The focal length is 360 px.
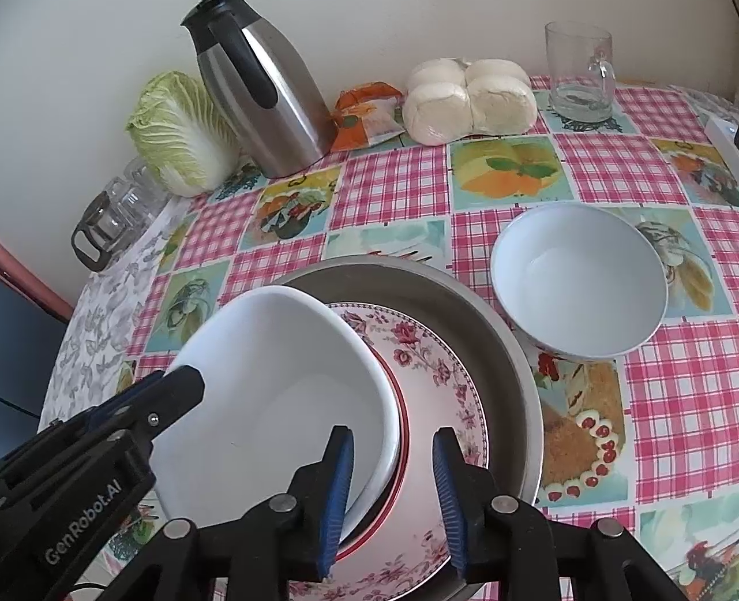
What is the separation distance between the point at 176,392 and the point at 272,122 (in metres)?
0.373

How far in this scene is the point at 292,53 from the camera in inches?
14.03

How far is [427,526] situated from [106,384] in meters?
0.456

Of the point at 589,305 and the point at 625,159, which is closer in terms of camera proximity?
the point at 589,305

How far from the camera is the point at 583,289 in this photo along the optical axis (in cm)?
20.5

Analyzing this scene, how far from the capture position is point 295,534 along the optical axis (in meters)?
0.060

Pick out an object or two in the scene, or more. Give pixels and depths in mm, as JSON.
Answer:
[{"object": "metal pan", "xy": [521, 398], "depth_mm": 154}, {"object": "flowered plate", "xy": [429, 374], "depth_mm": 195}, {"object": "white bowl", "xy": [279, 398], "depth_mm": 163}]

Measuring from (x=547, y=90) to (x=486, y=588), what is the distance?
556 mm

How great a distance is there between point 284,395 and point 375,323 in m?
0.074

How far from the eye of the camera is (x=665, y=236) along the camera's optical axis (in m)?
0.223

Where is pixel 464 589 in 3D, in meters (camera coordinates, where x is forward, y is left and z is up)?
(0.113, -0.041, -0.126)

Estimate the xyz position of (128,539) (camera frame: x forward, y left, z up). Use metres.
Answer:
(0.241, 0.257, -0.234)

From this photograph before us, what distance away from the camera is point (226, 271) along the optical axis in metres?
0.387

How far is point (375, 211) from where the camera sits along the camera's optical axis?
0.347 metres

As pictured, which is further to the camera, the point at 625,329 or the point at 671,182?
the point at 671,182

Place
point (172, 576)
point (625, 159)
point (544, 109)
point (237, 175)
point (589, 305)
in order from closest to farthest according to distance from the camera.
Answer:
point (172, 576) → point (589, 305) → point (625, 159) → point (544, 109) → point (237, 175)

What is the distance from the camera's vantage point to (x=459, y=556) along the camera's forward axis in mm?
58

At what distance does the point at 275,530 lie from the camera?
0.058 metres
